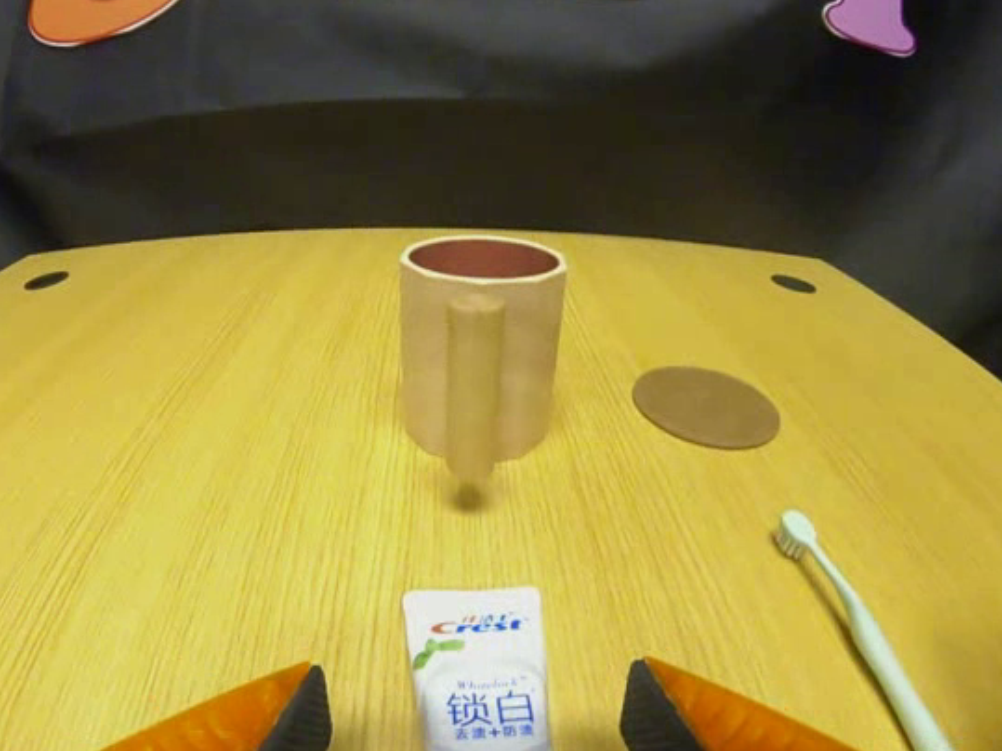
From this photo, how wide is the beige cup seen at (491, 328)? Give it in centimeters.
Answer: The breadth of the beige cup seen at (491, 328) is about 6.6 centimeters.
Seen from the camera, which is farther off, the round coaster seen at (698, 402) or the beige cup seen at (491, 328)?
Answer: Out of the round coaster seen at (698, 402) and the beige cup seen at (491, 328), the one further from the camera is the round coaster.
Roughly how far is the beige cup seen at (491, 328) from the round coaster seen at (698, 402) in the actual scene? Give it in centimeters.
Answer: Going straight from the beige cup seen at (491, 328) to the round coaster seen at (698, 402) covers 16.8 centimeters.
